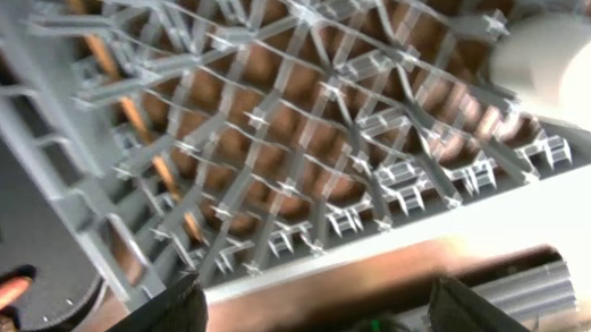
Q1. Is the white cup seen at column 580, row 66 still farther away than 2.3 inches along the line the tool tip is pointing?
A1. yep

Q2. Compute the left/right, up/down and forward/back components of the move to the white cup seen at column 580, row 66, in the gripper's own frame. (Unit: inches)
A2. right: 5.7 inches; up: 1.3 inches; forward: 5.4 inches

